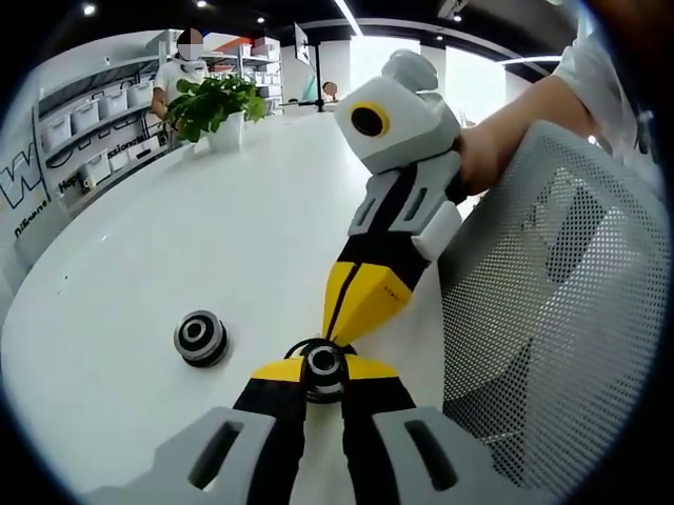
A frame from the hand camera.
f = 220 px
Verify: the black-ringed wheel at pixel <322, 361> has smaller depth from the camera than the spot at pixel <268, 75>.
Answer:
Yes
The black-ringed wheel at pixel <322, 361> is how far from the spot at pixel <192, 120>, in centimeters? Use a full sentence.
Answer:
The distance of the spot at pixel <192, 120> from the black-ringed wheel at pixel <322, 361> is about 78.3 centimeters.
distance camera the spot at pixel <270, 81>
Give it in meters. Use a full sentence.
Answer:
From where the picture was taken, the spot at pixel <270, 81> is about 2.990 meters away.
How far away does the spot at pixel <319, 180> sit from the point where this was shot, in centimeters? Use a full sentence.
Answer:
The spot at pixel <319, 180> appears at a camera distance of 36.8 centimeters.
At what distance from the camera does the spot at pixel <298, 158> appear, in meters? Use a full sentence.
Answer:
In camera coordinates, the spot at pixel <298, 158> has a depth of 0.477 meters.
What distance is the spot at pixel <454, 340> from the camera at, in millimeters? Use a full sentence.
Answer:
The distance from the camera to the spot at pixel <454, 340> is 167 millimeters.
